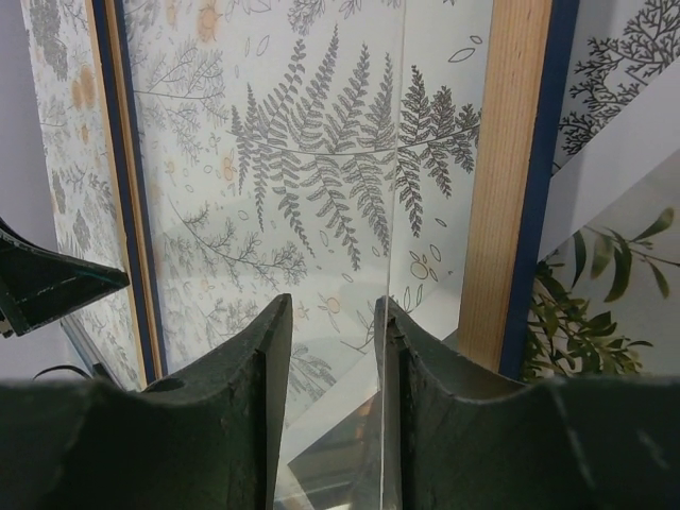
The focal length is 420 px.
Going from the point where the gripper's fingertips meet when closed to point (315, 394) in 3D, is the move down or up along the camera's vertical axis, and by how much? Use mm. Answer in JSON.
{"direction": "down", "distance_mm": 59}

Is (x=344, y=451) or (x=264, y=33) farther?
(x=344, y=451)

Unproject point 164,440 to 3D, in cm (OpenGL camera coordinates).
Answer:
(-2.0, -2.1, -4.7)

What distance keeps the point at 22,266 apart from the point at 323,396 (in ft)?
0.85

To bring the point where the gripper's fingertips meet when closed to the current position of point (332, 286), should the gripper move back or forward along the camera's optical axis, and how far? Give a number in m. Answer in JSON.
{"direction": "forward", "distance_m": 0.054}

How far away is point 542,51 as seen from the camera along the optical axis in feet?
0.33

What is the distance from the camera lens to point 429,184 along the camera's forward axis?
0.15 meters

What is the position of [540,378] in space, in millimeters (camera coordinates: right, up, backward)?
(67, -41, -137)

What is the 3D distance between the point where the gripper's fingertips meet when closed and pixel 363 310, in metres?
0.04

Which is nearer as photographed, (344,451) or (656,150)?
(656,150)

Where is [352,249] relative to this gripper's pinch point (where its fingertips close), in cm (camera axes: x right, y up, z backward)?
(0.8, 2.1, -3.9)

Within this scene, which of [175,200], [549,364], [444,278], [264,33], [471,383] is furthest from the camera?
[175,200]

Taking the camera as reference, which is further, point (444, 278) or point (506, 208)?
point (444, 278)

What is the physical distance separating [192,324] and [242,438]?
0.28 metres

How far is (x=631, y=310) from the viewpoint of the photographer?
0.12 m

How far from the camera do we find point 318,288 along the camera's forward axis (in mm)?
211

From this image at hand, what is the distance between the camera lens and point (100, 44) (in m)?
0.31

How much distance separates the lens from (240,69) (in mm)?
220

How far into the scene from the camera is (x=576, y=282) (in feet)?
0.41

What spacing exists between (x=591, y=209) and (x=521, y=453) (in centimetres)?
10.0

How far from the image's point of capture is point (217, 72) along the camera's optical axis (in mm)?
235

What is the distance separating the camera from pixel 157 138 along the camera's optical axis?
30.8 centimetres

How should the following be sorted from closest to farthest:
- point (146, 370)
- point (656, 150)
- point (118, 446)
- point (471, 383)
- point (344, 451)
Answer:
point (118, 446)
point (471, 383)
point (656, 150)
point (344, 451)
point (146, 370)

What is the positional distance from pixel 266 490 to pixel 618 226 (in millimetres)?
113

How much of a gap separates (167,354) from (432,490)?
14.42 inches

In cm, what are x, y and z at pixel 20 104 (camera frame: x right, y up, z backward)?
(-44.1, 21.1, -57.3)

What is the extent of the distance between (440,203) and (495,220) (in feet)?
0.12
